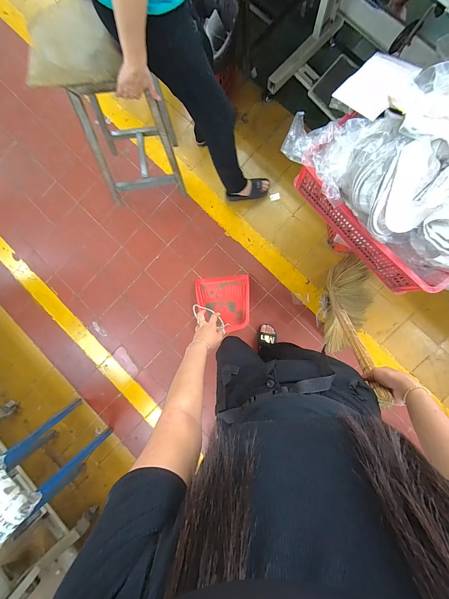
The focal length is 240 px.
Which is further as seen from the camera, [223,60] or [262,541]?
[223,60]

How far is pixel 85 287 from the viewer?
4.733ft

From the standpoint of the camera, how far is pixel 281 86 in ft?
4.153

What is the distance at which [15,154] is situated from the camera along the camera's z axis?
154.6 centimetres

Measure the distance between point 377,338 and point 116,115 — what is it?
1.880m

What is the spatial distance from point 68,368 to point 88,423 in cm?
34.2

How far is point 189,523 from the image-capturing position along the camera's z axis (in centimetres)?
19.3

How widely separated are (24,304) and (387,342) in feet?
6.831

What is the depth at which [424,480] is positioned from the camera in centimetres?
18.1

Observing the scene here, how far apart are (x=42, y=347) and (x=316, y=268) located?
1.661 m

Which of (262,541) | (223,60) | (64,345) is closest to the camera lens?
(262,541)

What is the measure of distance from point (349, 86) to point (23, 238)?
1789mm

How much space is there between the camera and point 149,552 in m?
0.178

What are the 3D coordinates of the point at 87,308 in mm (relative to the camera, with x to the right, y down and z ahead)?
(-802, 50, 1432)

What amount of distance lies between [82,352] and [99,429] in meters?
0.447

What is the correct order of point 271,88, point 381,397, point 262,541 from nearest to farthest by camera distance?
point 262,541 → point 381,397 → point 271,88

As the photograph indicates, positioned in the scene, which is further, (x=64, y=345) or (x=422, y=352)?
(x=64, y=345)

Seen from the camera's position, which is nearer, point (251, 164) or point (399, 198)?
point (399, 198)

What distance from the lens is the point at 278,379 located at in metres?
0.455

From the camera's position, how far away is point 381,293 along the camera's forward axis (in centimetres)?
124.9

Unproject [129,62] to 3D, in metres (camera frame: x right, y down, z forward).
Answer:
(-0.239, -0.599, 0.618)

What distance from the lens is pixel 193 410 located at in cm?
38.3

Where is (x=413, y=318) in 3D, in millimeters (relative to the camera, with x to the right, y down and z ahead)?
(956, 98, 1239)
